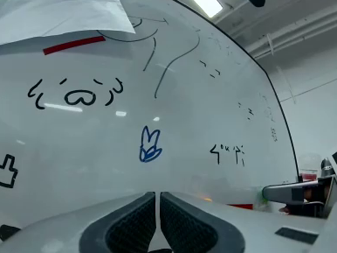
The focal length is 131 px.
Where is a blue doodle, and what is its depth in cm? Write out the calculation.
Pixel: (149, 144)
Edge pixels: (149, 161), (152, 131)
Size in pixels = √((152 − 149)² + (161 − 131)²) = 30 px
Physical size ≈ 3.2 cm
Distance from the camera = focal length × physical size / size in pixels = 131 × 3.2 / 30 = 14.0 cm
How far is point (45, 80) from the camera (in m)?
0.105
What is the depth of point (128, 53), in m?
0.163
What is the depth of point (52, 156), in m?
0.091
